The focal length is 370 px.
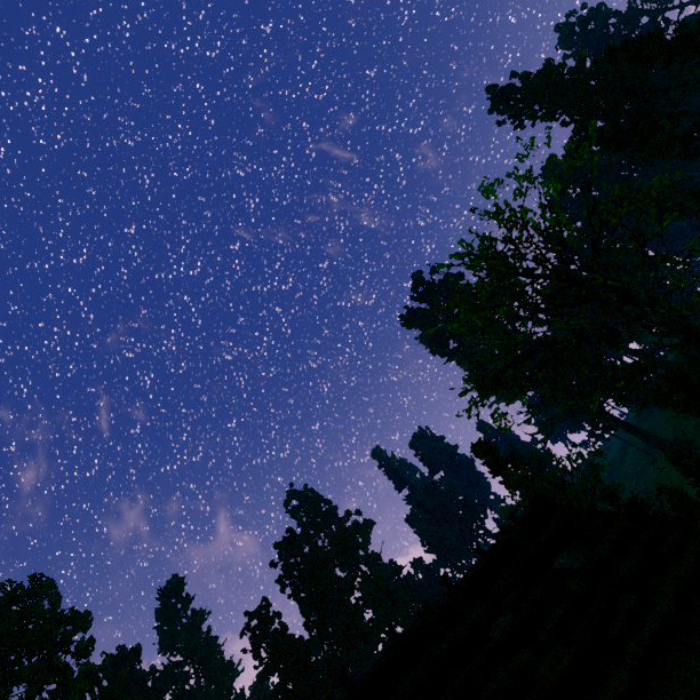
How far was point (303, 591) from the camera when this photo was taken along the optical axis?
6426cm

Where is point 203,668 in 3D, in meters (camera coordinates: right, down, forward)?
(-31.77, 69.20, 78.40)

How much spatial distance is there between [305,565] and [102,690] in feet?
104

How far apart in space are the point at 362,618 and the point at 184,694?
4375cm

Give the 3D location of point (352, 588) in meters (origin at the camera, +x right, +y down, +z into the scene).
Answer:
(0.51, 38.74, 58.47)

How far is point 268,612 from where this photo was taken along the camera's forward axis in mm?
60377

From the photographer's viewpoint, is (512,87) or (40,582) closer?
(40,582)

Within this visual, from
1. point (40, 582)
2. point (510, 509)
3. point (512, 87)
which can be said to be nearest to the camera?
point (510, 509)

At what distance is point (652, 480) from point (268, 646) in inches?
2832

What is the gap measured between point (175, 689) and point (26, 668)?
47916mm

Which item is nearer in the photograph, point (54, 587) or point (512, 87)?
point (54, 587)

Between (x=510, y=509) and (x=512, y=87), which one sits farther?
(x=512, y=87)

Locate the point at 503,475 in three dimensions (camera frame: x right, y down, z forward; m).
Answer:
(19.20, 15.73, 45.06)

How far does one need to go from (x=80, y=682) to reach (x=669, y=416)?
336 feet

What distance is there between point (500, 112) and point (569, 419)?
59530 mm

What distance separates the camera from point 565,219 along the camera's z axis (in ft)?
35.8

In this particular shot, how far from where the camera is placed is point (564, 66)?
5670cm

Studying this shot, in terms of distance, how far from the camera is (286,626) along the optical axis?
60417mm

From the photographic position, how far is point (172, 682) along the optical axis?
242ft

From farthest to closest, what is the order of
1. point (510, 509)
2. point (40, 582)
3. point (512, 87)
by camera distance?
point (512, 87)
point (40, 582)
point (510, 509)

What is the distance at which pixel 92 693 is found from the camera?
41418 mm

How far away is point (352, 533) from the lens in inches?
2630

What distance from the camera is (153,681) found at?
75.8 meters
